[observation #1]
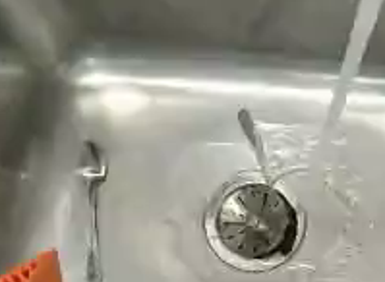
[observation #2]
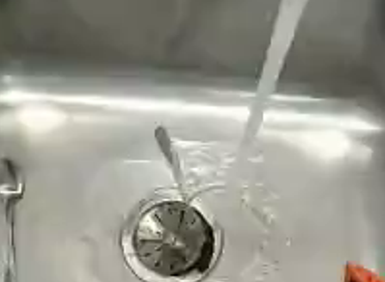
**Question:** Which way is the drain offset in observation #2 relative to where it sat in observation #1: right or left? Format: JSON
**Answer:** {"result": "left"}

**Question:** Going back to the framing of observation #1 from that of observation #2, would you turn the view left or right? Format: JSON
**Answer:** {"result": "left"}

